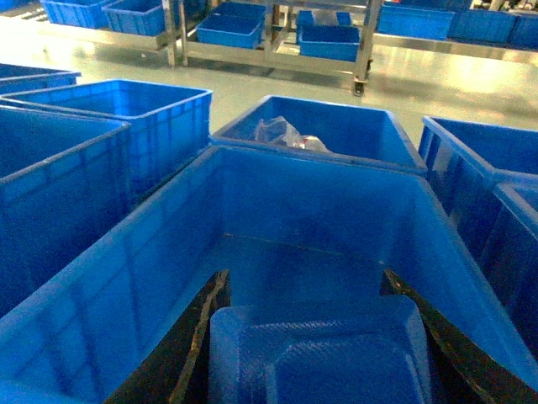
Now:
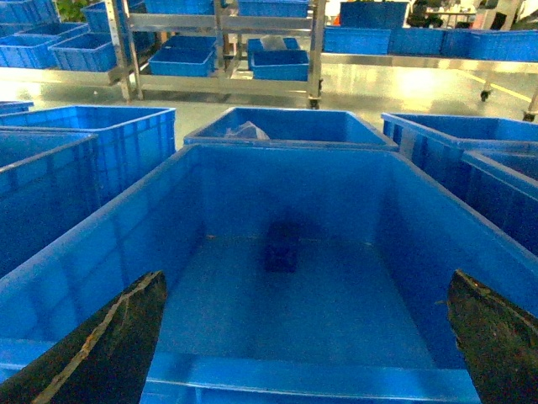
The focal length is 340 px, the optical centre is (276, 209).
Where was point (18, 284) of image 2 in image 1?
[27, 315]
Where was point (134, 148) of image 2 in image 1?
[166, 133]
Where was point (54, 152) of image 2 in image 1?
[86, 146]
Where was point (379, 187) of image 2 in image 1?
[400, 210]
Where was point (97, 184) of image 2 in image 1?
[127, 172]
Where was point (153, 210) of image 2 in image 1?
[168, 222]
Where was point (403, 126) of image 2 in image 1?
[441, 138]
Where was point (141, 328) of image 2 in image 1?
on the gripper
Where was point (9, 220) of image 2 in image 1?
[42, 210]
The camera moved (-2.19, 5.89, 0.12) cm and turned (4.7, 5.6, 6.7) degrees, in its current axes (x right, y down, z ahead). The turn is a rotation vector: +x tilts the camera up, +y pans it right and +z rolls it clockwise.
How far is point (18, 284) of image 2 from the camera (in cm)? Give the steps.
Same point in image 1: (27, 315)
Lens distortion: small
With the camera's turn undone = (27, 315) rotated by (-4.7, -5.6, -6.7) degrees = (-20, 391)
Disparity in y = 391 − 284 = 107 px
Pixels from centre = 391 − 209 = 182 px
Depth = (focal length × move down − pixels from centre × move ahead) ÷ disparity = (340 × 5.89 − 182 × 0.12) ÷ 107 = (2002.6 − 21.84) ÷ 107 = 1980.76 ÷ 107 = 18.5 cm
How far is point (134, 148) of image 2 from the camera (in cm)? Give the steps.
Same point in image 1: (166, 133)
Lens distortion: small
With the camera's turn undone = (166, 133) rotated by (-4.7, -5.6, -6.7) degrees = (123, 175)
Disparity in y = 175 − 148 = 27 px
Pixels from centre = 175 − 209 = -34 px
Depth = (focal length × move down − pixels from centre × move ahead) ÷ disparity = (340 × 5.89 − (-34) × 0.12) ÷ 27 = (2002.6 − (-4.08)) ÷ 27 = 2006.68 ÷ 27 = 74.3 cm
